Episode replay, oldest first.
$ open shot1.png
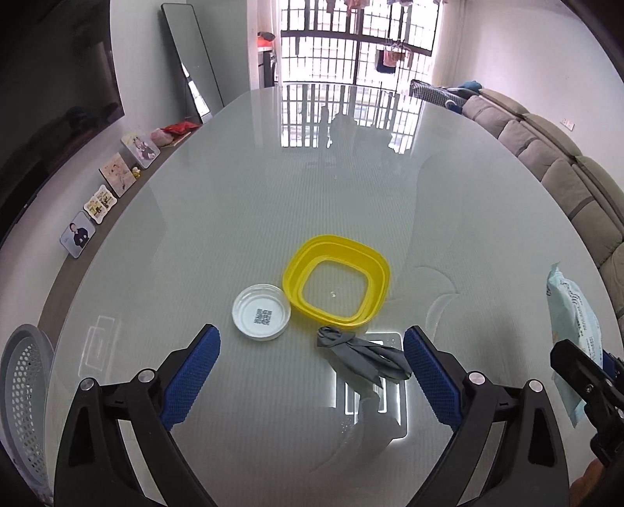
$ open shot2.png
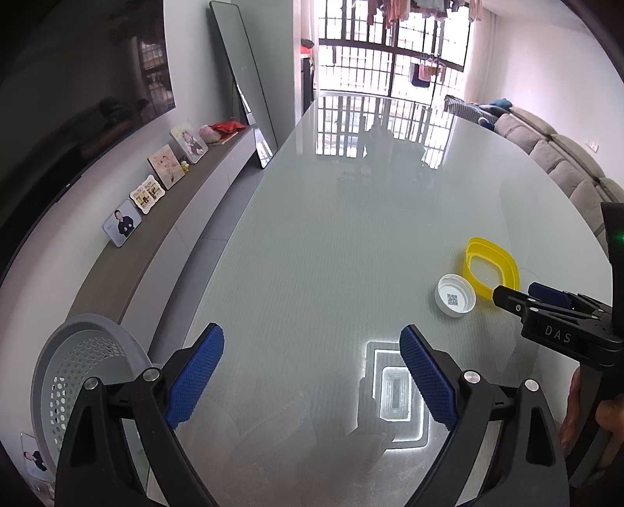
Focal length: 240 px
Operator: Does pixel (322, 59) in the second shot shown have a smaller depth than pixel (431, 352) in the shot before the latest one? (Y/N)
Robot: N
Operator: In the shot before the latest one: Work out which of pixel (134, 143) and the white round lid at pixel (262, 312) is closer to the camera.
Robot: the white round lid at pixel (262, 312)
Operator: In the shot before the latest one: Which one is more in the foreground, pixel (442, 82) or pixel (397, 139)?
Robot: pixel (397, 139)
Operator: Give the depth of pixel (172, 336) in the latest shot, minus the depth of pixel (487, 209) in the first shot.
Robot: 57.9 cm
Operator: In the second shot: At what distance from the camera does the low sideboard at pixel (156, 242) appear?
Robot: 73.4 cm
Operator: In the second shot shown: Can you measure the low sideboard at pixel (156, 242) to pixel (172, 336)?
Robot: 40.0 cm
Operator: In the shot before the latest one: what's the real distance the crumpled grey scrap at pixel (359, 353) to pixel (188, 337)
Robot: 11.9 cm
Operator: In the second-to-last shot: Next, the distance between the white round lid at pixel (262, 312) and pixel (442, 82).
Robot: 405.8 cm
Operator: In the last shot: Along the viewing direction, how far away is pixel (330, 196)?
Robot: 28.1 cm
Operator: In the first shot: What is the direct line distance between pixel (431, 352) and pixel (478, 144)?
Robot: 62.9 cm
